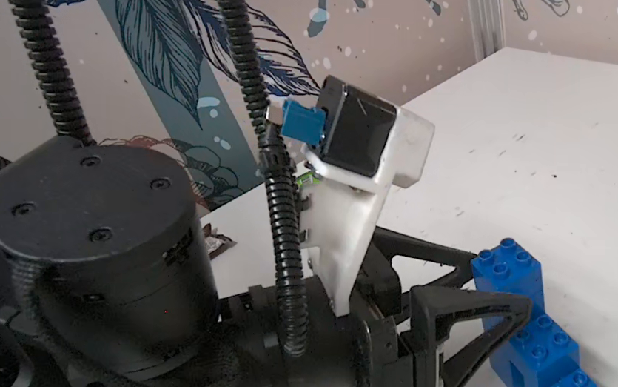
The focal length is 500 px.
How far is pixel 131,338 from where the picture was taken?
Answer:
Close to 0.189 m.
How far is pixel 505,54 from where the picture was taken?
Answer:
Close to 0.813 m.
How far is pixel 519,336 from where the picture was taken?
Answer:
Close to 0.278 m.
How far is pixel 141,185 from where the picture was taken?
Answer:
Close to 0.195 m.
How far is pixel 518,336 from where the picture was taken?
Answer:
Close to 0.278 m.
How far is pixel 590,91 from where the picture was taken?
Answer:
Close to 0.617 m.
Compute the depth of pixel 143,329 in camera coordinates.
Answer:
The depth is 0.188 m.
